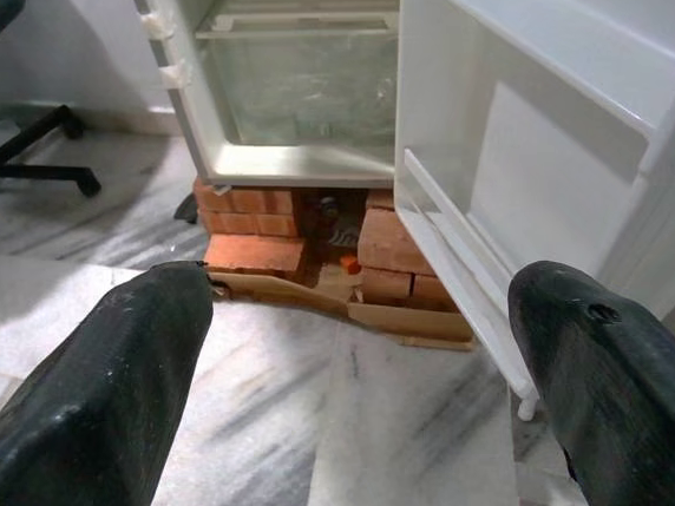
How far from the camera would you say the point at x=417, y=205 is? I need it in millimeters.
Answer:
665 millimeters
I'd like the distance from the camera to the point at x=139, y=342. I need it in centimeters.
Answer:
6.7 centimeters
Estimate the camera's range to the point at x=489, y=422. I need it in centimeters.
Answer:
78.4 centimeters
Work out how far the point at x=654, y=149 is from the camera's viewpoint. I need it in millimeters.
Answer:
271 millimeters
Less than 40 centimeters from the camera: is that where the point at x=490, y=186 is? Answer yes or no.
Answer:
no
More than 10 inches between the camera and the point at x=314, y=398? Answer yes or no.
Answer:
yes
